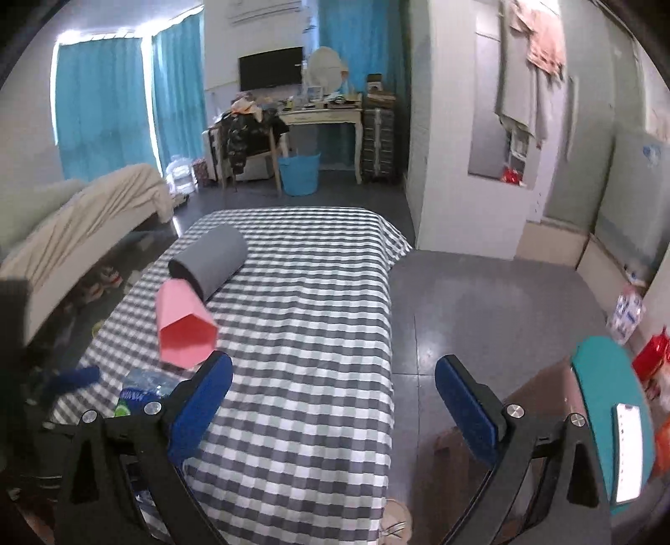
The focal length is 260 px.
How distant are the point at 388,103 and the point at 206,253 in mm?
2224

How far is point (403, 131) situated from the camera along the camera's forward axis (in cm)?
201.1

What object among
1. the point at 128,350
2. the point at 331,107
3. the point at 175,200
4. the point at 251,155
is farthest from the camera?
the point at 175,200

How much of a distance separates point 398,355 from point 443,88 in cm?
110.9

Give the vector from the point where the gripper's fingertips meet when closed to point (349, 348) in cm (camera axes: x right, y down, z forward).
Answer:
(1.4, 3.0, 12.2)

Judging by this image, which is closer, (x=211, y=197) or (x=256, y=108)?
(x=256, y=108)

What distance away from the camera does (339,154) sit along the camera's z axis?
96.58 inches

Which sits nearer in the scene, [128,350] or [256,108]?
[128,350]

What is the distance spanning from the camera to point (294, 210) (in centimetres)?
51.6

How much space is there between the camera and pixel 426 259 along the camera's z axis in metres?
1.28

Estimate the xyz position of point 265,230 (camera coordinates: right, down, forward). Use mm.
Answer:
(-127, -94, 457)

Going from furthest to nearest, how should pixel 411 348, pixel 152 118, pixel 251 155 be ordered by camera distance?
pixel 152 118 → pixel 251 155 → pixel 411 348

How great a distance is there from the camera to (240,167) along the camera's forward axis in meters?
1.61

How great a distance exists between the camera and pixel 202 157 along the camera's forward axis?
274.7 centimetres

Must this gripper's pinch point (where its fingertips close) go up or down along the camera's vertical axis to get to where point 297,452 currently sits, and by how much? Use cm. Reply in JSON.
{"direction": "down", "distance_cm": 9.7}

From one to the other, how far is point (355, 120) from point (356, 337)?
7.254ft

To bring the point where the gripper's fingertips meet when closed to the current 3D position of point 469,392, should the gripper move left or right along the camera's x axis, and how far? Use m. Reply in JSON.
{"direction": "right", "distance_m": 0.048}

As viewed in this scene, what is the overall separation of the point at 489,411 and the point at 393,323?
35.81 inches

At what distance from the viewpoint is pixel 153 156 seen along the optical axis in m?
2.65

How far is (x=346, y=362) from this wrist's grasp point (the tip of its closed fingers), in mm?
118

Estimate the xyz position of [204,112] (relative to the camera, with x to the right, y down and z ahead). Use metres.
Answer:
(-1.645, -2.126, 2.426)

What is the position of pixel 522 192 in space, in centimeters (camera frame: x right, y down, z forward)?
(95.9, -45.9, 100.9)

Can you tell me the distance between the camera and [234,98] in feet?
7.22

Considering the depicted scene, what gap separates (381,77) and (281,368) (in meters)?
2.71

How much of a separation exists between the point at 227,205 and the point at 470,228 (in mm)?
1844

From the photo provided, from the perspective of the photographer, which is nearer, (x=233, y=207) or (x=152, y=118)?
(x=233, y=207)

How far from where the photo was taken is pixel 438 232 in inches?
49.83
